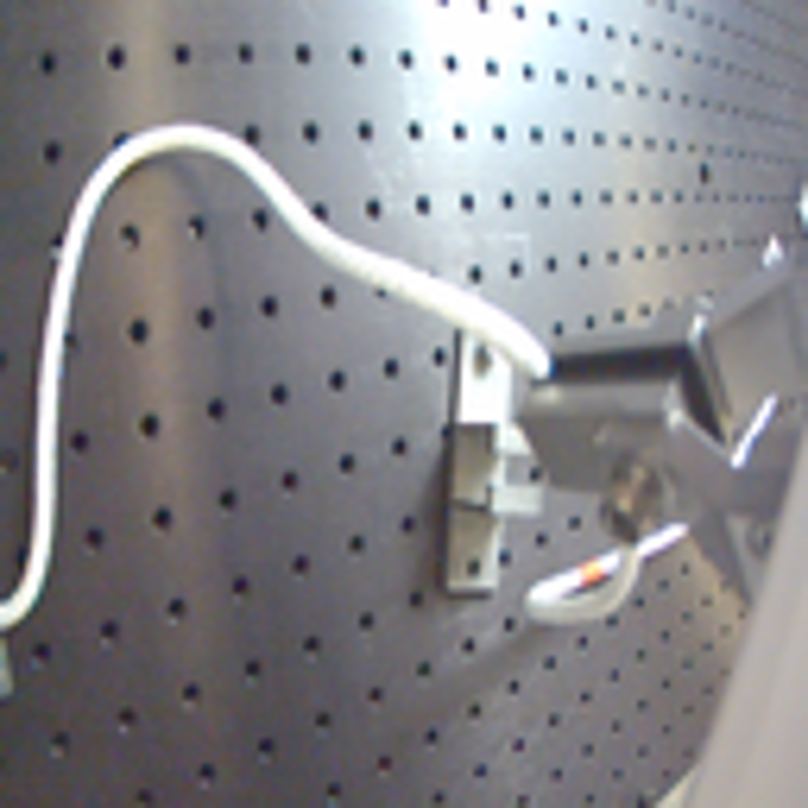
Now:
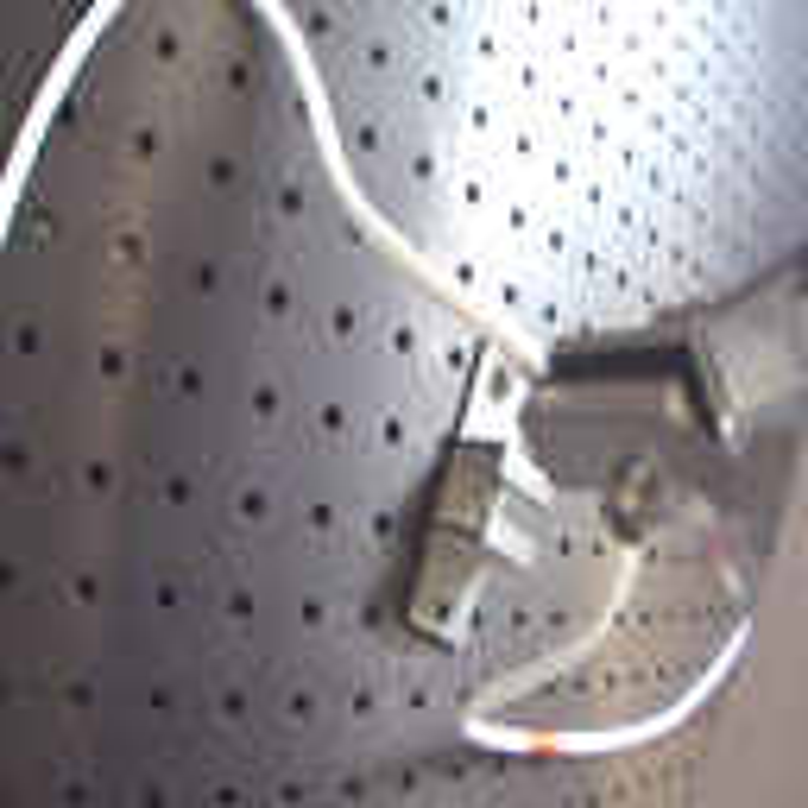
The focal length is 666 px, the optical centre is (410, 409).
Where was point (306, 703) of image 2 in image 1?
[379, 693]
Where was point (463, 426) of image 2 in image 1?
[458, 412]
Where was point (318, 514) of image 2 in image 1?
[353, 543]
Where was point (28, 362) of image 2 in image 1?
[100, 554]
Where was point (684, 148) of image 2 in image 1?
[615, 34]
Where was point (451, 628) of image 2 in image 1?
[484, 577]
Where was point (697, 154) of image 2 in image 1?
[629, 32]
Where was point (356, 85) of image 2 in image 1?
[298, 171]
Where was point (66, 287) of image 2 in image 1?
[111, 481]
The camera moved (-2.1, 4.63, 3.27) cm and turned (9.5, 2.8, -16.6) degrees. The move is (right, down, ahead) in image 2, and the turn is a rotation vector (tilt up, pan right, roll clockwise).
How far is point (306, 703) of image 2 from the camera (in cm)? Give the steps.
Match in image 1: (379, 693)
Lens distortion: too large to triangulate
Depth: about 21.7 cm
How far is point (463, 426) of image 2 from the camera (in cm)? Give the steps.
Match in image 1: (458, 412)
Lens distortion: small
Without the rotation = (458, 412) rotated by (-9.5, -2.8, 16.6) degrees = (407, 531)
Parallax in y = 531 - 426 = 105 px
Pixels from centre = 531 - 409 = 122 px
Depth = (focal length * move down - pixels from centre * move ahead) / parallax = (666 * 4.63 - 122 * 3.27) / 105 = (3083.58 - 398.94) / 105 = 2684.64 / 105 = 25.6 cm
